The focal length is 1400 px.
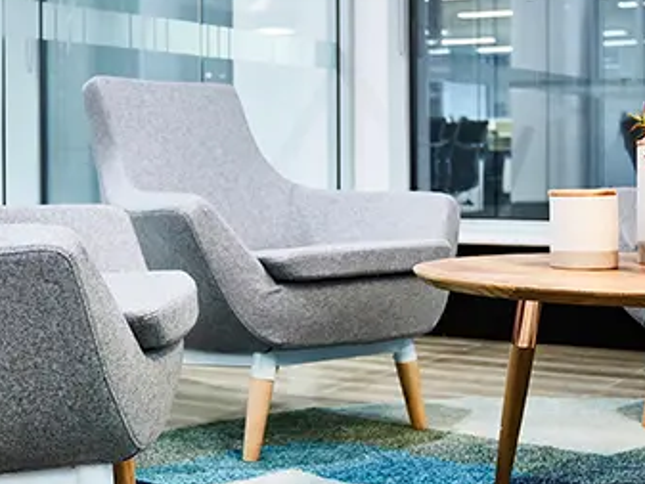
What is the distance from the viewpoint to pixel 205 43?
530cm

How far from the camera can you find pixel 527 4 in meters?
5.88

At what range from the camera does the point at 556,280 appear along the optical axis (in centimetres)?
239

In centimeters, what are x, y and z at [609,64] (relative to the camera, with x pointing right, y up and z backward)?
(116, 72, -567)

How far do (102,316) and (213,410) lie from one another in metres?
2.02

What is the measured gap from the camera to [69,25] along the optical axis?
4431mm

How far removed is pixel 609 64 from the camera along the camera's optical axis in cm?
567

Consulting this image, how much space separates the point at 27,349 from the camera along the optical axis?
193cm

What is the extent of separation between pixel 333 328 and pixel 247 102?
243 cm

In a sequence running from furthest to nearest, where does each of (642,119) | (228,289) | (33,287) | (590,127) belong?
1. (590,127)
2. (228,289)
3. (642,119)
4. (33,287)

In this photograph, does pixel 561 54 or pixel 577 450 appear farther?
pixel 561 54

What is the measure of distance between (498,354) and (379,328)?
1.80m

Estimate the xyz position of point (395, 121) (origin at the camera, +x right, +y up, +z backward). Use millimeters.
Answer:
(316, 525, -6085)

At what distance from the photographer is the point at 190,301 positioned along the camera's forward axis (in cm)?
245

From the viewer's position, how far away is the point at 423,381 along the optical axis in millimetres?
4484

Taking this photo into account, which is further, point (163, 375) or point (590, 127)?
point (590, 127)

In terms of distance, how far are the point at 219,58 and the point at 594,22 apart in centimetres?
156

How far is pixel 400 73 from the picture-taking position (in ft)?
20.0

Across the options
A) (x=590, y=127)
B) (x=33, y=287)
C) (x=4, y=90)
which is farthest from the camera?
(x=590, y=127)

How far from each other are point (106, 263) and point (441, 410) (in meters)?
1.45

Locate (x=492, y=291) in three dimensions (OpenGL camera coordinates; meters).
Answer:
(0.29, -0.08, -2.37)

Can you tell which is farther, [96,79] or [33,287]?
[96,79]

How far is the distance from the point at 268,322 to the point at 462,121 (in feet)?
9.76
